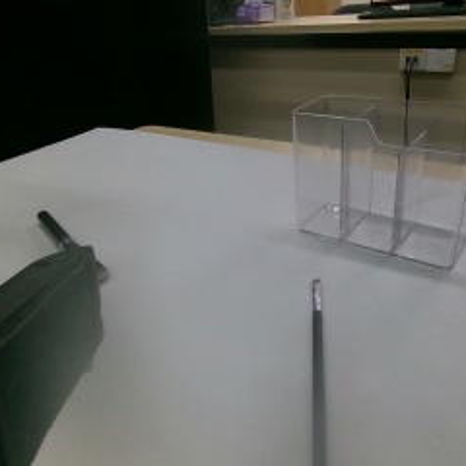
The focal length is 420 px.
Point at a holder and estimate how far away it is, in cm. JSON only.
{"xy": [387, 152], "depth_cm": 27.9}
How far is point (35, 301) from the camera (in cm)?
6.5
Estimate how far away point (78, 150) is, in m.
0.601
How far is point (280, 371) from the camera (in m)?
0.226
